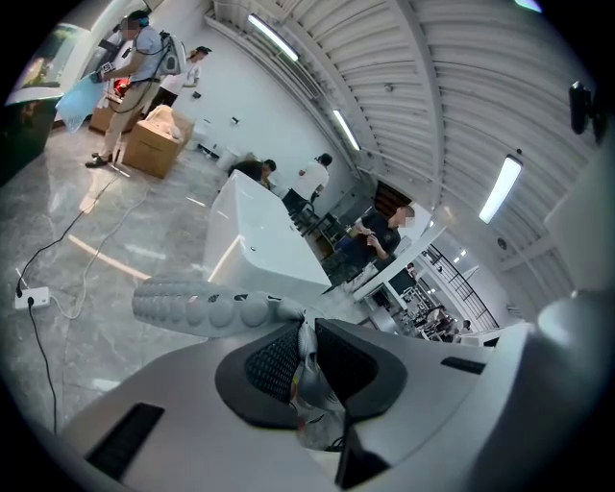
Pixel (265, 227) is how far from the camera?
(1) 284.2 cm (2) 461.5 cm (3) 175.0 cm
3
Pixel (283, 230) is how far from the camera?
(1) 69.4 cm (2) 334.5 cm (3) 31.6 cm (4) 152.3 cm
4
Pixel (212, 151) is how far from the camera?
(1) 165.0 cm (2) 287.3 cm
2
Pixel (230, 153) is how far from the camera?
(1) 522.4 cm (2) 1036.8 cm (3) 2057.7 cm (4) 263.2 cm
4
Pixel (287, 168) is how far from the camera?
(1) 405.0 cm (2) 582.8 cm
1
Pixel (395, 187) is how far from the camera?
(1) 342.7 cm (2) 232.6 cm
1
